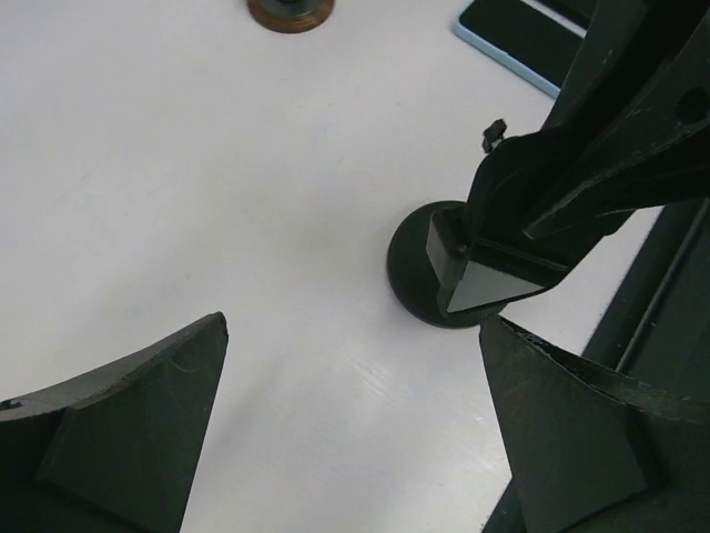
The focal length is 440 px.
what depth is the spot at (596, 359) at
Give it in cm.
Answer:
about 35.8 centimeters
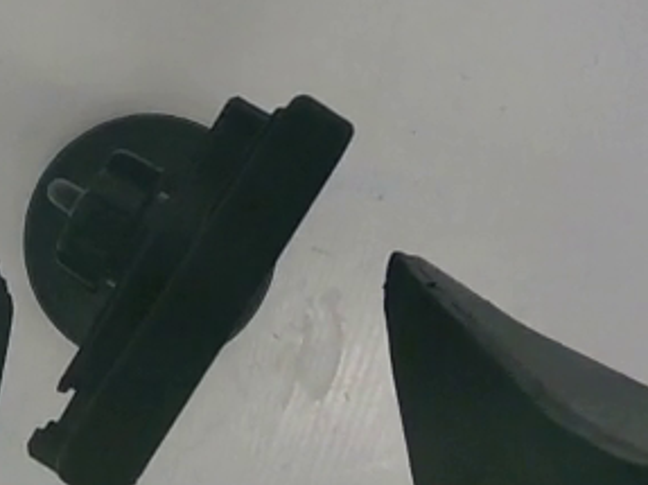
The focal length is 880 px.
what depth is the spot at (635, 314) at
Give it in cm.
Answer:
about 43.5 centimeters
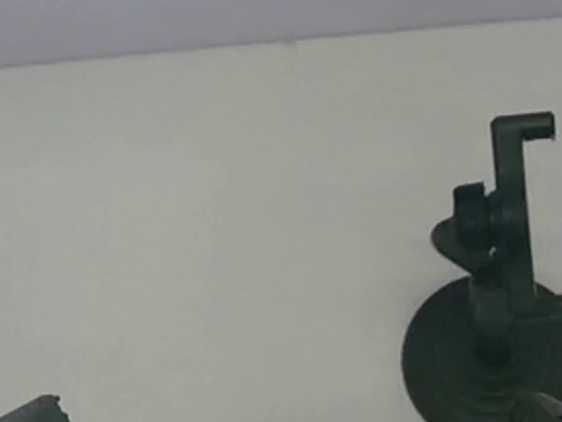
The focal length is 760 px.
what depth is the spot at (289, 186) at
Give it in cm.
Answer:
about 56.5 centimeters
